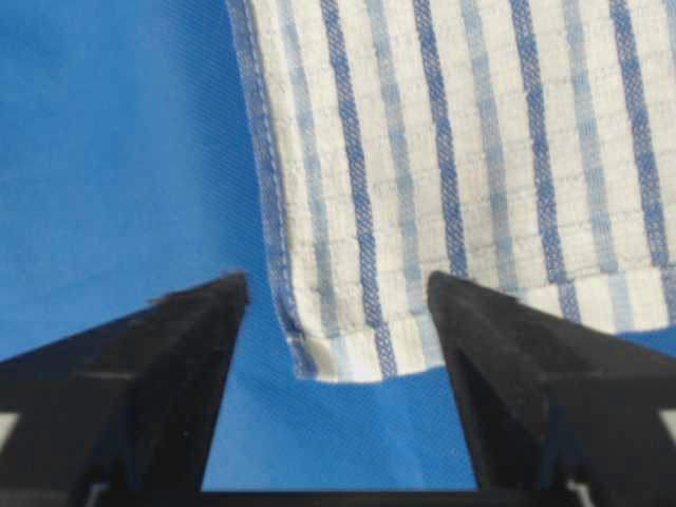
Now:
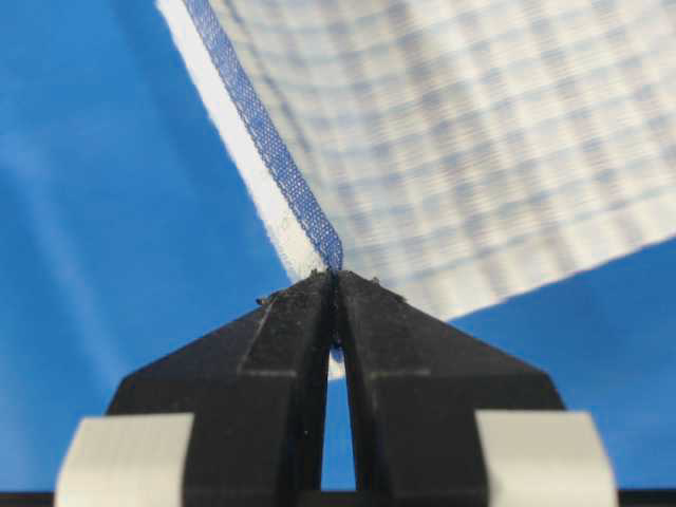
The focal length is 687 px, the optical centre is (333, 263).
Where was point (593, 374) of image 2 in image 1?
out of view
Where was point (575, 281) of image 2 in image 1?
out of view
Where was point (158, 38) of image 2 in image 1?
out of view
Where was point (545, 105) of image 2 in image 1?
out of view
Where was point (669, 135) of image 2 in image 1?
out of view
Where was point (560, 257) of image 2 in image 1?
out of view
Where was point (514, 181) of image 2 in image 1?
out of view
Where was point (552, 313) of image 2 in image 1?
out of view
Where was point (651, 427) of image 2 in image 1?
out of view
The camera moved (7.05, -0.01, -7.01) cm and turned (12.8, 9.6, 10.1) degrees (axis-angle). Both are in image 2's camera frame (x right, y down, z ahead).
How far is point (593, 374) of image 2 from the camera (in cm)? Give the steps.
Match in image 1: out of view, so can't triangulate
Depth ≈ 25.6 cm
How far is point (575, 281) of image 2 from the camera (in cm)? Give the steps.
Match in image 1: out of view, so can't triangulate
Depth ≈ 26.2 cm
